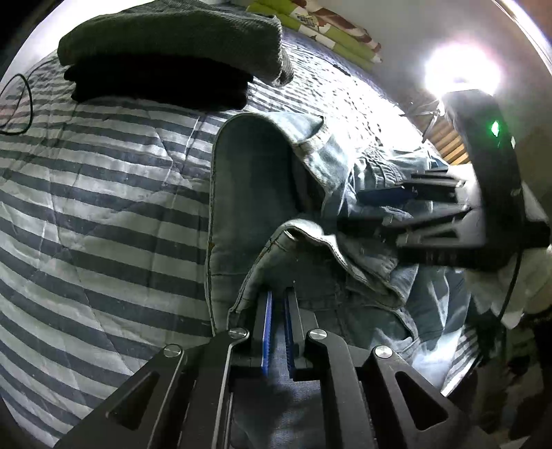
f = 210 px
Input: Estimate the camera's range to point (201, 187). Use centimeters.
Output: 15.0 cm, roughly.
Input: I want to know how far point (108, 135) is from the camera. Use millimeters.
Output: About 126 mm.
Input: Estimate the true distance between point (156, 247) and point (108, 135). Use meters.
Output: 0.115 m or so.
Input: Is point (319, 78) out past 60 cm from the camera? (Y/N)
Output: N.
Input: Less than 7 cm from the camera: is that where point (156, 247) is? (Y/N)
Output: N.
